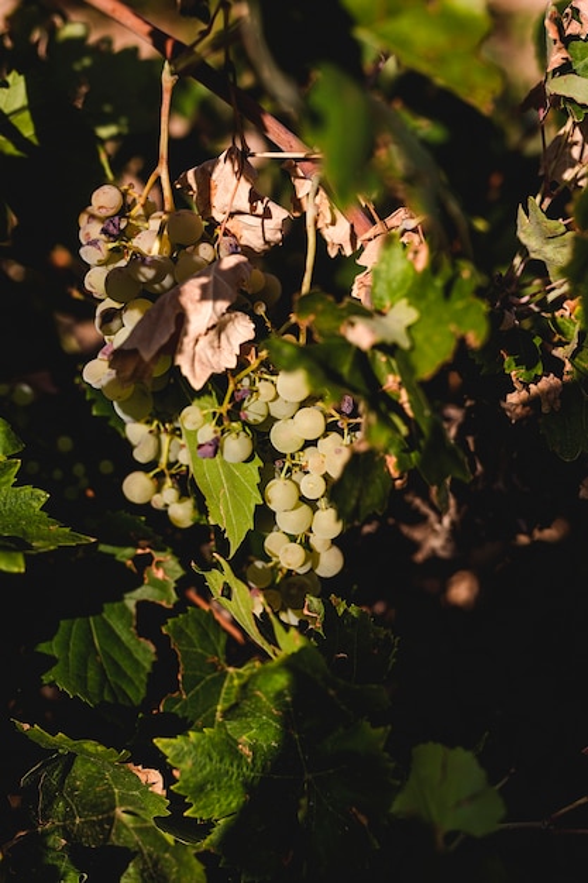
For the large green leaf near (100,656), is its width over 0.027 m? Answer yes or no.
yes
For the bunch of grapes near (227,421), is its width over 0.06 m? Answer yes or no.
yes
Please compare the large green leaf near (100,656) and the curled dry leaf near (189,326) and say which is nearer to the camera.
the curled dry leaf
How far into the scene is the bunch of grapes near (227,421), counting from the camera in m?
0.547 m
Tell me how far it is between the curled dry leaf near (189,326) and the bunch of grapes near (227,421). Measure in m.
0.058 m
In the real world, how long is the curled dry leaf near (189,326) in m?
0.070 m
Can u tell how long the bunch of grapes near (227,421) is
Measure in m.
0.205 m
